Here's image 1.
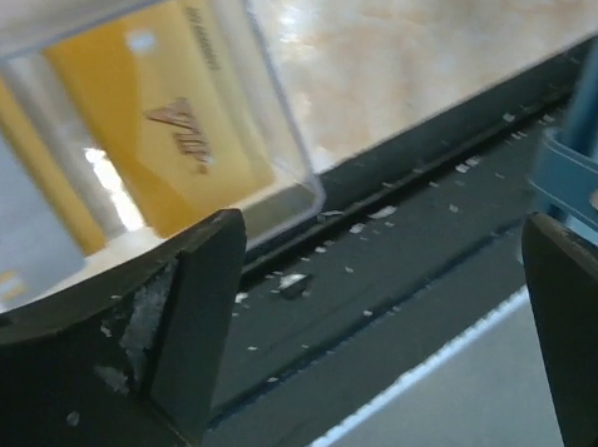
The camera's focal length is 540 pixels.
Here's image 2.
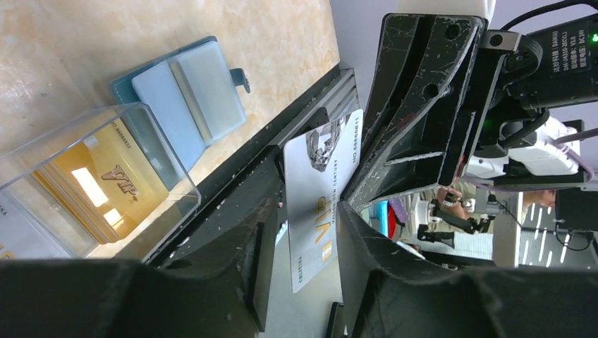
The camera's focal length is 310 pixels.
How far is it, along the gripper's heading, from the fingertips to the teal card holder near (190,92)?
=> About 0.172 meters
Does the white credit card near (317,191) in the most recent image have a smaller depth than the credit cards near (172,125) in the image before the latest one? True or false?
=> True
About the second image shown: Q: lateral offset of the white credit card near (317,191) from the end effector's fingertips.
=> Right 0.006 meters
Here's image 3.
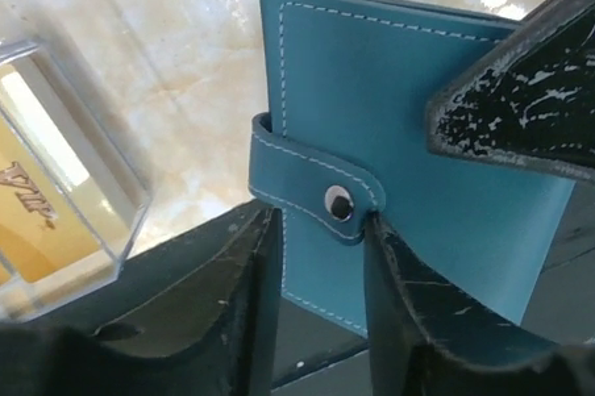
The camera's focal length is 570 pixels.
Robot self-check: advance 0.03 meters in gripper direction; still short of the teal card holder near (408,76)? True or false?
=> False
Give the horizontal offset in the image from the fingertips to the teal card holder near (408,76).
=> Right 0.020 meters
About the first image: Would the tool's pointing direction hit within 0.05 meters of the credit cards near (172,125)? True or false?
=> False
